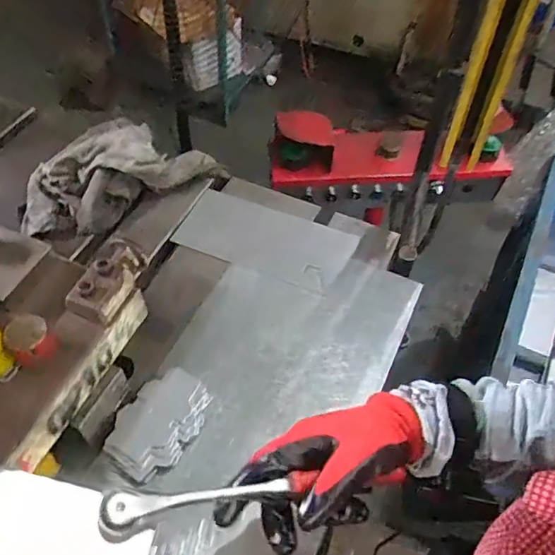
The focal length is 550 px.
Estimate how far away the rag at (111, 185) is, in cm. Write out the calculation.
Edges: (26, 235), (206, 153)
Physical span ≈ 30.5 cm
Apparent span = √((206 - 26)² + (235 - 153)²) = 198 px
Depth = focal length × physical span / apparent span = 550 × 30.5 / 198 = 84.7 cm
